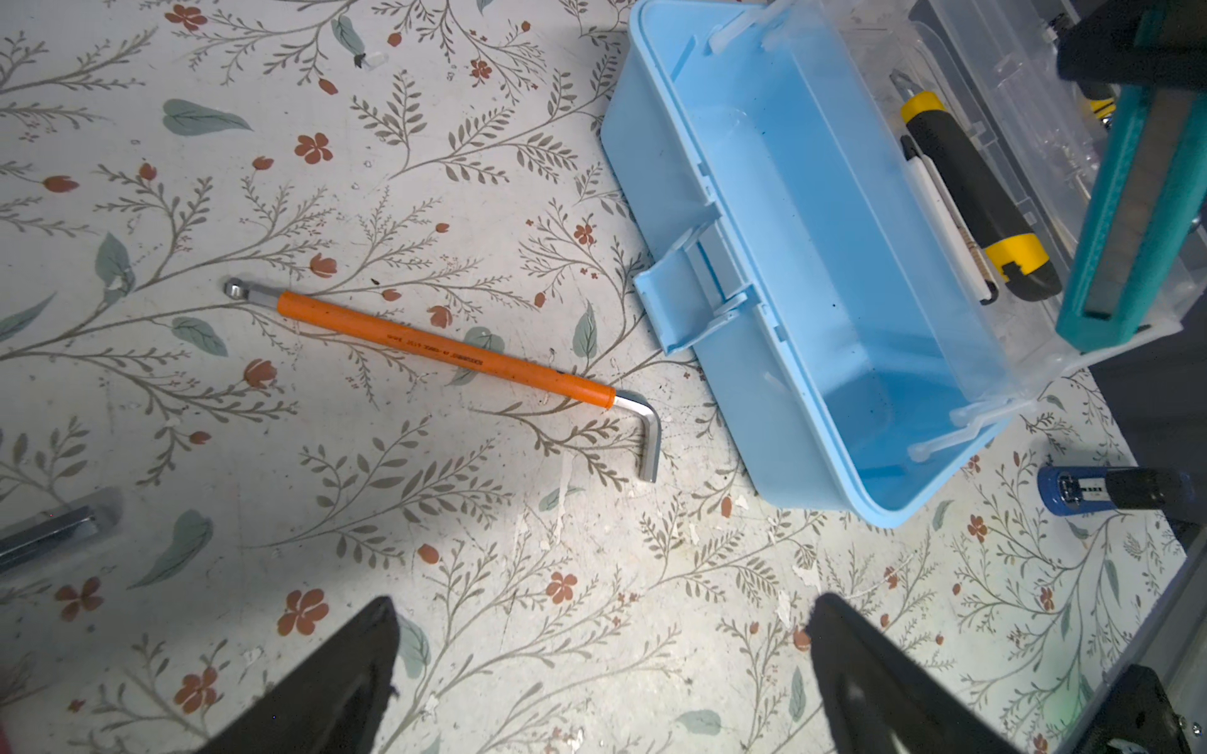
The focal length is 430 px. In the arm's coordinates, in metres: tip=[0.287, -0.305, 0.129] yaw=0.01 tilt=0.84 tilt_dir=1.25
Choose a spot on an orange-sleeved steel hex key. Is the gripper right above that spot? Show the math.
Orange-sleeved steel hex key: at (444, 345)
Spot straight below the gripper: (516, 572)
Offset right in the image ≈ -0.041 m
Offset up in the image ≈ 0.096 m
Image right, in the arm's axes = (cos(yaw), sin(yaw)) = (cos(0.01), sin(0.01)) = (1.000, 0.010)
Image up, in the arm's axes = (-sin(yaw), cos(yaw)) = (-0.010, 1.000)
Move = offset right × image right + offset up × image up = -0.041 × (1.000, 0.010) + 0.096 × (-0.010, 1.000) = (-0.042, 0.096) m
Goal = tip + move = (0.287, -0.305) + (-0.042, 0.096) = (0.245, -0.209) m
Distance to move = √((-0.042)² + 0.096²) = 0.105 m
Lined up (within 0.02 m)? 0.105 ≥ 0.02, so no
